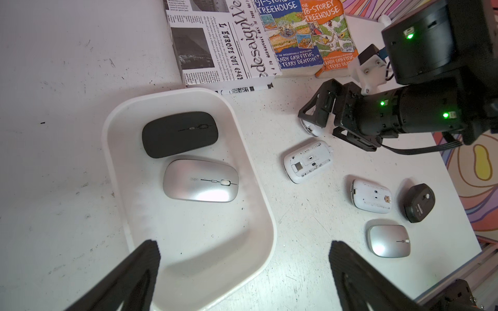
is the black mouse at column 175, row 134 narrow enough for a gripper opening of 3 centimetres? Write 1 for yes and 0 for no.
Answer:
0
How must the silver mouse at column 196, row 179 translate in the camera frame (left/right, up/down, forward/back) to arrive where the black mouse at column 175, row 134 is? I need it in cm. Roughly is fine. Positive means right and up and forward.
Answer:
(-4, 6, 1)
